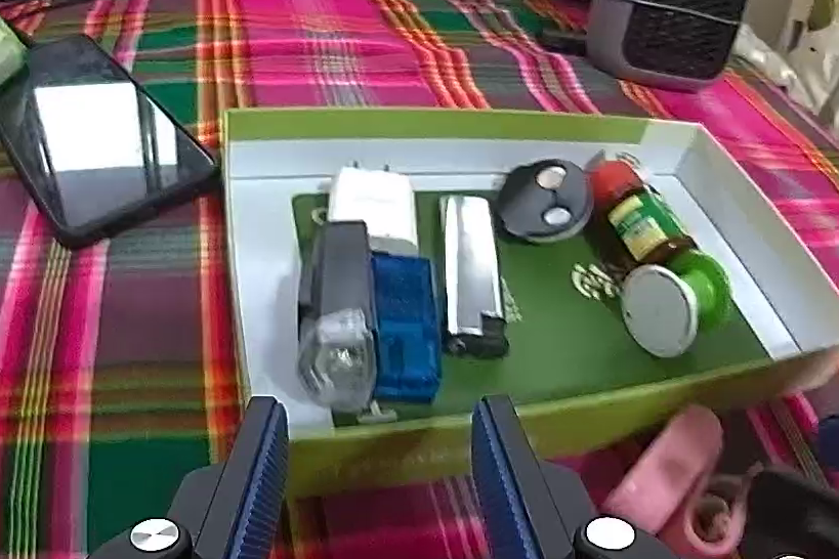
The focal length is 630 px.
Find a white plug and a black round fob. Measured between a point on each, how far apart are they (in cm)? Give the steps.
White plug: pixel (376, 200), depth: about 23.1 cm
Black round fob: pixel (545, 200), depth: about 25.3 cm
Offset in the image plane: about 7.0 cm
Depth offset = 25.3 - 23.1 = 2.2 cm
Straight-line distance = sqrt(offset in the image plane^2 + depth offset^2) = sqrt(7.0^2 + 2.2^2) = 7.3 cm
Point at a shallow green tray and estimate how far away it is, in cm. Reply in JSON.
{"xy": [773, 252], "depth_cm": 25.0}
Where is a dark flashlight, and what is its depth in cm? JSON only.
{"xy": [333, 305], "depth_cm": 16.8}
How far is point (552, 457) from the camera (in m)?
0.184
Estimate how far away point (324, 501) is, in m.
0.168
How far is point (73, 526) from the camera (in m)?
0.148
